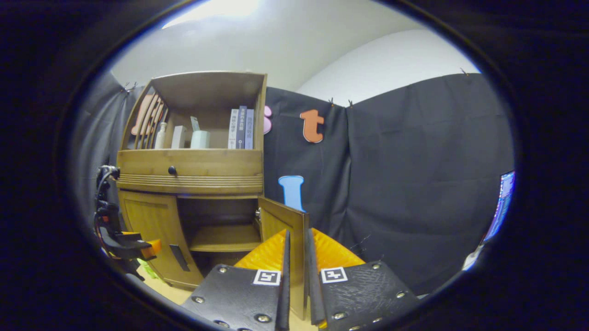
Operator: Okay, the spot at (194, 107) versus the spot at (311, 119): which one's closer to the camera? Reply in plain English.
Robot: Going with the spot at (194, 107).
